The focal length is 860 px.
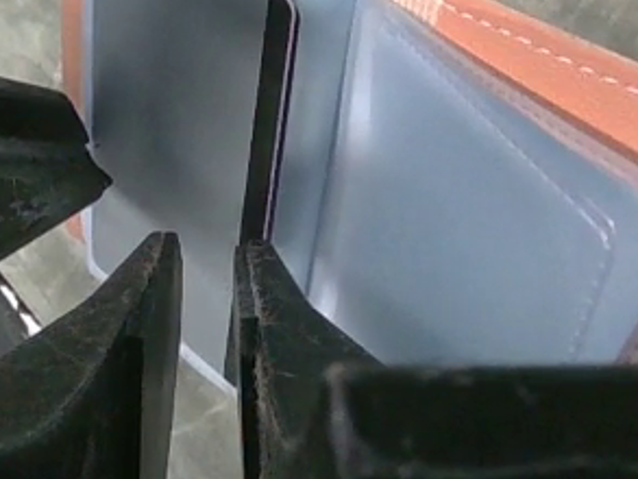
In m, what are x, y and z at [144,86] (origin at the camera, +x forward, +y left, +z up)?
(0.168, 0.035, 0.031)

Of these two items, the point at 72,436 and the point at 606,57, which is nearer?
the point at 72,436

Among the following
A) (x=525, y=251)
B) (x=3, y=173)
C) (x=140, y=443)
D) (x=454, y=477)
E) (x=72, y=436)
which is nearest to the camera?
(x=454, y=477)

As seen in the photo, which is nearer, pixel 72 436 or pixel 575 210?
pixel 72 436

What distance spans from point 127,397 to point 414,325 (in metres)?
0.063

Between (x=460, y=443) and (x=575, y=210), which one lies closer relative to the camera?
(x=460, y=443)

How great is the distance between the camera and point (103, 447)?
0.076m

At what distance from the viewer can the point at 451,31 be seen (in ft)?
0.395

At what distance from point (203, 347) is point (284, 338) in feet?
0.306

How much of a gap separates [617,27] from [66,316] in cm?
7.8

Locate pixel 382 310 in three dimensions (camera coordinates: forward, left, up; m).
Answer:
(0.147, -0.010, -0.011)

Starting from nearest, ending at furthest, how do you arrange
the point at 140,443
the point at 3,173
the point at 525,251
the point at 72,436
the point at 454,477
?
the point at 454,477 < the point at 72,436 < the point at 140,443 < the point at 525,251 < the point at 3,173

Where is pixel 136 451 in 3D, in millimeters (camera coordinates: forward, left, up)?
(97, 21, -24)

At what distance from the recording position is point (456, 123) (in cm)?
12.3

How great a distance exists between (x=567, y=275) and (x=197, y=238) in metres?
0.081

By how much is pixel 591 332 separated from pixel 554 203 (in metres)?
0.018

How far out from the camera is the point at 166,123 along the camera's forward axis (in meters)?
0.167

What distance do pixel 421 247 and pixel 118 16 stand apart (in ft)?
0.257

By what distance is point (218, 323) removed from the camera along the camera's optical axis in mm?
180

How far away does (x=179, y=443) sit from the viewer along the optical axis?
232 mm

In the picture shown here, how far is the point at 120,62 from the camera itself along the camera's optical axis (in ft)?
0.559

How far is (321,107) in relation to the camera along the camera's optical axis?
0.142 metres

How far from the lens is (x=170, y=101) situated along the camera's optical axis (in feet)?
0.536
